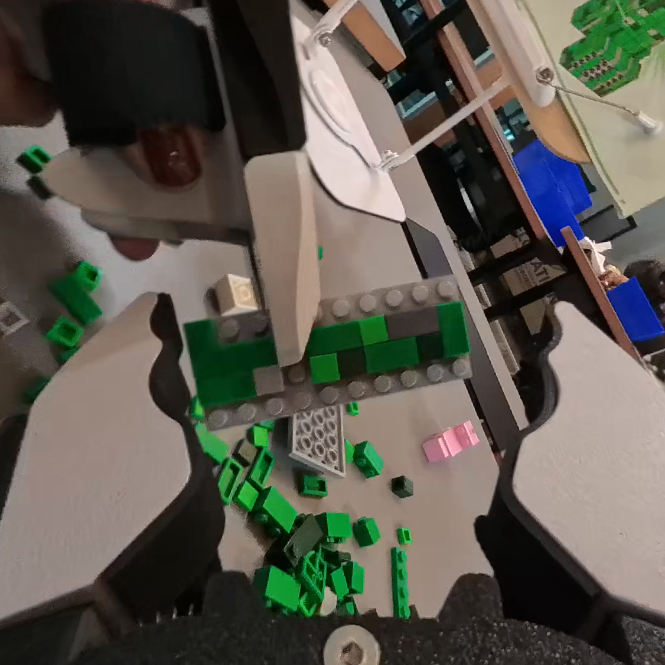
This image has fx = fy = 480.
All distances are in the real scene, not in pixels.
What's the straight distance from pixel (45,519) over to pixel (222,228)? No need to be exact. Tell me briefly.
Looks like 77 mm.
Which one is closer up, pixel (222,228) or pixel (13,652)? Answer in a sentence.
Pixel (13,652) is the nearer one.
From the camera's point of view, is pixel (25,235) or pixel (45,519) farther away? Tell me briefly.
pixel (25,235)
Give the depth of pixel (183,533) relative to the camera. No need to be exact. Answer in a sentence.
It's about 69 mm away.
